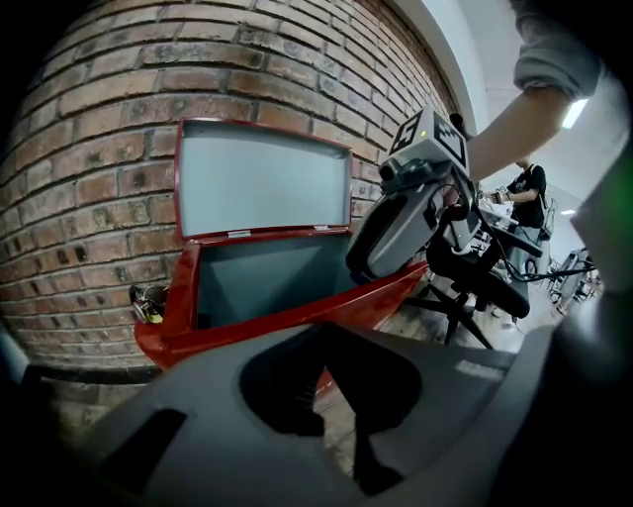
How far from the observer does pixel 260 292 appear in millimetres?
310

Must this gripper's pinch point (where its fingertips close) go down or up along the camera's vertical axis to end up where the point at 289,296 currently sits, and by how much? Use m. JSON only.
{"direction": "down", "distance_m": 0.061}

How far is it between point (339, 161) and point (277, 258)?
28.1 centimetres

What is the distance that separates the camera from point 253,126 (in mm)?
204

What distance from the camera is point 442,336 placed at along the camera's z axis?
2.139 feet

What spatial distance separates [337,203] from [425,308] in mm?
819

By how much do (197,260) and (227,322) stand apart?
205 mm

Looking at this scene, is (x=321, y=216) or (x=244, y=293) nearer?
(x=244, y=293)

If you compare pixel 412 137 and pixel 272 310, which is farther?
pixel 272 310

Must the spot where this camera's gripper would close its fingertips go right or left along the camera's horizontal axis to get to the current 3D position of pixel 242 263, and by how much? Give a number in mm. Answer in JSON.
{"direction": "left", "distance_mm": 153}

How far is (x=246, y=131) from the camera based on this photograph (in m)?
0.208

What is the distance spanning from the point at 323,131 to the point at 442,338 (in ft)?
3.606

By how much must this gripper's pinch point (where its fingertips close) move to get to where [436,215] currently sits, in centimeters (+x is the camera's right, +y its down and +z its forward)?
(10.1, -8.7, 0.7)

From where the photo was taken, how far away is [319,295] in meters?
0.428

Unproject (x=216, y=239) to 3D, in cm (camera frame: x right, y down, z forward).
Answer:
(-16.0, -1.9, 20.2)

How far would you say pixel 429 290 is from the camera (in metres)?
0.962

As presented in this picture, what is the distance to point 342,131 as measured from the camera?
0.316 m

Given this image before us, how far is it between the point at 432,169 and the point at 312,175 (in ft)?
0.799

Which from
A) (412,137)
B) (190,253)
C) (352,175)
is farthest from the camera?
(352,175)

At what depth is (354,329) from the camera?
3.44 inches

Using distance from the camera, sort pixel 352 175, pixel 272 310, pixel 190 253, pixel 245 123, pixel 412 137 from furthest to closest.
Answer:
pixel 352 175
pixel 272 310
pixel 245 123
pixel 190 253
pixel 412 137

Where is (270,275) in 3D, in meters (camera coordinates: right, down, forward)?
(-0.106, 0.052, 0.307)

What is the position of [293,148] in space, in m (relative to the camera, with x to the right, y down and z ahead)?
(-0.055, -0.214, 0.270)

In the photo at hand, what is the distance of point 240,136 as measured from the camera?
21.0 cm

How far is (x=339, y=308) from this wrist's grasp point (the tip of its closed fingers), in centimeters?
1.2

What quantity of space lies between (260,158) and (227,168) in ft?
0.203

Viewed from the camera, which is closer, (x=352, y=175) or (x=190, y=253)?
(x=190, y=253)
